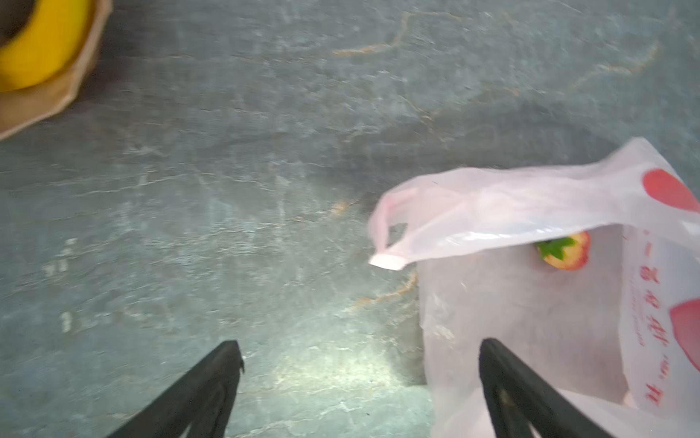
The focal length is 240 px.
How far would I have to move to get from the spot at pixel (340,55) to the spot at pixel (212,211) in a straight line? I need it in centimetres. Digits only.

21.5

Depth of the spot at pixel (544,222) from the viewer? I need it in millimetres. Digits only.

162

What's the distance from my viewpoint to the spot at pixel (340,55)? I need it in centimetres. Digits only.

28.3

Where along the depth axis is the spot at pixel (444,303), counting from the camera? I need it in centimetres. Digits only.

28.2

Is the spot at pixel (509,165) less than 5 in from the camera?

No

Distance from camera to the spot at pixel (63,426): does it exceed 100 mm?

Yes

